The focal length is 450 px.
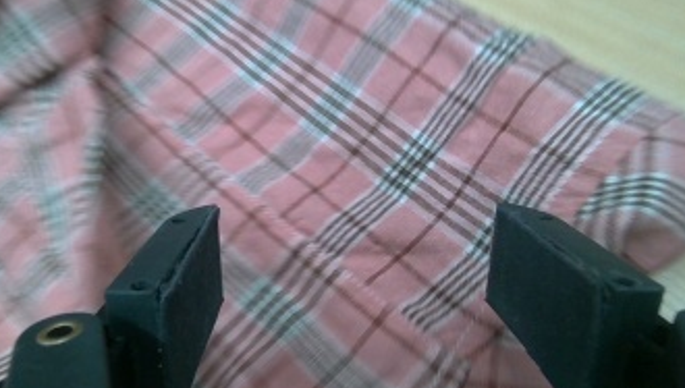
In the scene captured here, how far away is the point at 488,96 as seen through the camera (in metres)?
0.154

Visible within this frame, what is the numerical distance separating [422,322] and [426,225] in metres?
0.034

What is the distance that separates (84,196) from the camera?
0.138 meters

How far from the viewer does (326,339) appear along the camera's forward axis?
0.117 metres

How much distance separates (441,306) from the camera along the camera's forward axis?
11.0 cm

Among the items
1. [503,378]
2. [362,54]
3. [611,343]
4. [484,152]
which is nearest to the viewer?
[611,343]

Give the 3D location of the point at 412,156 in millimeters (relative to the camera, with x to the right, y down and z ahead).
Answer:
(21, -12, 143)

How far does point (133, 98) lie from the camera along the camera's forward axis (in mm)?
159

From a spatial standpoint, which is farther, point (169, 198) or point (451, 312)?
point (169, 198)

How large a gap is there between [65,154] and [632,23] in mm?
212

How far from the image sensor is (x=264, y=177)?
0.141 metres

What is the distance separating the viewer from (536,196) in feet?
0.407

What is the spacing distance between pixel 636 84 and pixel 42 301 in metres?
0.195

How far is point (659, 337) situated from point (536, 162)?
80 mm

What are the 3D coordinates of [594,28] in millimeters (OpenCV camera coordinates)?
(95, -63, 178)

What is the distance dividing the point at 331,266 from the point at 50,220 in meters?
0.089

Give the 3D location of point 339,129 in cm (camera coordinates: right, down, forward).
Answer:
(-0.1, -2.1, 14.9)

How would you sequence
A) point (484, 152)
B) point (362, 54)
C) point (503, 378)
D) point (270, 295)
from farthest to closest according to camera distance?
point (362, 54), point (484, 152), point (270, 295), point (503, 378)

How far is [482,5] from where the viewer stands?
187 mm

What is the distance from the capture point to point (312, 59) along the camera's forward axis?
0.544 ft

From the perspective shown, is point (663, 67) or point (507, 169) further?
point (663, 67)

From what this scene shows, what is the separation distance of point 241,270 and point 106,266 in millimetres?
36

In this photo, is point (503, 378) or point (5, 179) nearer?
point (503, 378)
